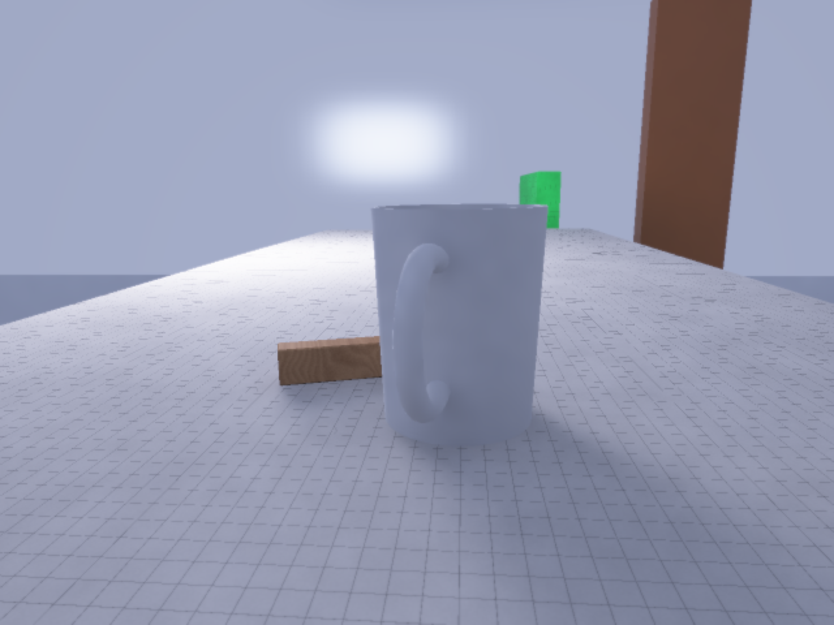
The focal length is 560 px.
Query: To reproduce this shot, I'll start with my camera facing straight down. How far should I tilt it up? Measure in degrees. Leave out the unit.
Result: 78
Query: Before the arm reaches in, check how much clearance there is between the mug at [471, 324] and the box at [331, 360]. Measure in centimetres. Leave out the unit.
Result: 2.7
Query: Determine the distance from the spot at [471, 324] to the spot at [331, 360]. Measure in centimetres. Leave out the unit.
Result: 11.5
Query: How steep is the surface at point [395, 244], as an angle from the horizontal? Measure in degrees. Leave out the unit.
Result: 88
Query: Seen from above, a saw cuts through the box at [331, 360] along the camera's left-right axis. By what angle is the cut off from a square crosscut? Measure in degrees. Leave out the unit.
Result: 77
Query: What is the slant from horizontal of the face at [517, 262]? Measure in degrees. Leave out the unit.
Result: 88
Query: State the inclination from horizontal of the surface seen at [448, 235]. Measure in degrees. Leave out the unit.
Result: 88
